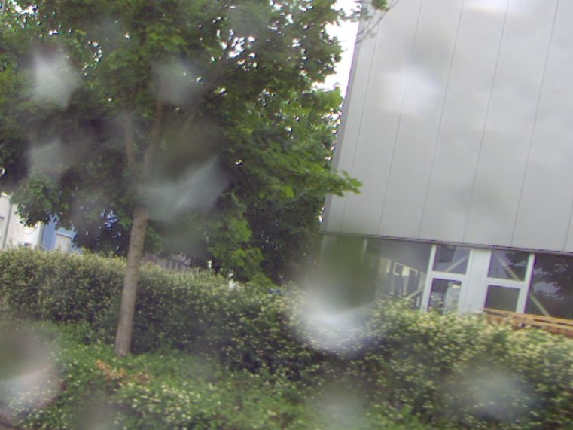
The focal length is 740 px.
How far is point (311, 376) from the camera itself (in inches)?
312

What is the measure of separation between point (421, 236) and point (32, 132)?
10526mm

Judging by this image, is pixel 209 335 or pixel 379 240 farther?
pixel 379 240

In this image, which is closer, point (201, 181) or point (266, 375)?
point (266, 375)

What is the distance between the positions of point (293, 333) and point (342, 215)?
437 inches

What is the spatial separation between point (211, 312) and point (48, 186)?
26.1ft

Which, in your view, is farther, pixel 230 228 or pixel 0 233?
pixel 0 233

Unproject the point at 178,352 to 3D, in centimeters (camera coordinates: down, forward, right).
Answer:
(154, 864, -126)

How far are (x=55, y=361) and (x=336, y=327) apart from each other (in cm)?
302

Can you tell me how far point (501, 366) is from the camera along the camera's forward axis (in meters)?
6.68

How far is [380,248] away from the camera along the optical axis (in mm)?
21592

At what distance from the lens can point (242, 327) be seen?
28.5ft

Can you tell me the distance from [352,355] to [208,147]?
2.95m

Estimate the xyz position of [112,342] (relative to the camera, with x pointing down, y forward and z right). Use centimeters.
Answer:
(153, 916, -218)

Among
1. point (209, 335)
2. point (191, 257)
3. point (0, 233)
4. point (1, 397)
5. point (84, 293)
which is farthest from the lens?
point (0, 233)

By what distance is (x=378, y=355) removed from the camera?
7.52 meters

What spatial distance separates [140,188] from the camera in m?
9.41

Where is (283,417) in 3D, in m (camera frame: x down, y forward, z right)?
(1.85, 7.08, -0.02)

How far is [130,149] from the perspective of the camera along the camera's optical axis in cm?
922

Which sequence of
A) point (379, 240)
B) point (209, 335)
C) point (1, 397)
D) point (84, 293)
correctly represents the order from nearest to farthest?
point (1, 397)
point (209, 335)
point (84, 293)
point (379, 240)

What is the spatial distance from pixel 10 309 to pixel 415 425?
7.30m

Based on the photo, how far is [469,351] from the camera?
22.8 feet

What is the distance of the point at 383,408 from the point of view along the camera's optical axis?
24.9ft
